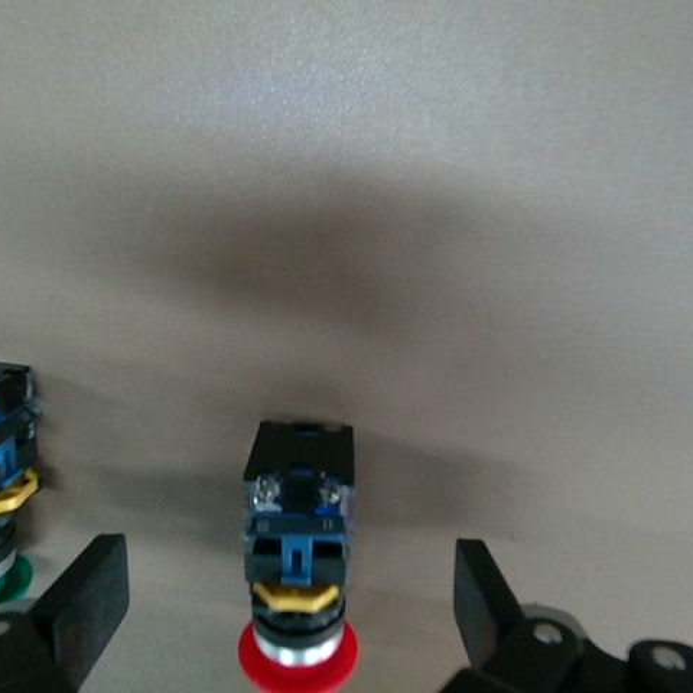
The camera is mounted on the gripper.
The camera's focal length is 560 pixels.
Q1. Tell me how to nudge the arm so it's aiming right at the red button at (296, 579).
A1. Right: 1mm, down: 2mm.

